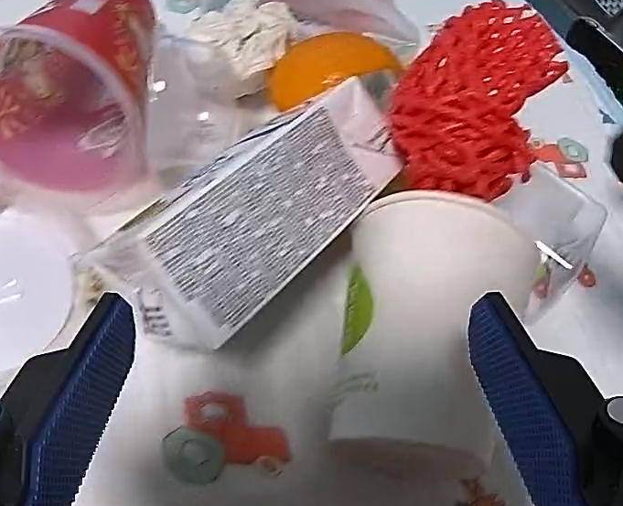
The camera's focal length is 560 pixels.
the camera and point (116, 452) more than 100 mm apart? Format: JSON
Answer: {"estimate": true}
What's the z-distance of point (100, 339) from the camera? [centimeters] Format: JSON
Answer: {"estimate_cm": 9.7}
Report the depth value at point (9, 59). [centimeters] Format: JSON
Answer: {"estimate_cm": 22.9}
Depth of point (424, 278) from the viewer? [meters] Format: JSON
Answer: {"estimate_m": 0.175}
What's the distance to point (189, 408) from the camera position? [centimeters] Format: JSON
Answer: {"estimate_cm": 19.7}
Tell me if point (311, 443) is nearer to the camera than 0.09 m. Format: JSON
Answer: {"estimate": false}
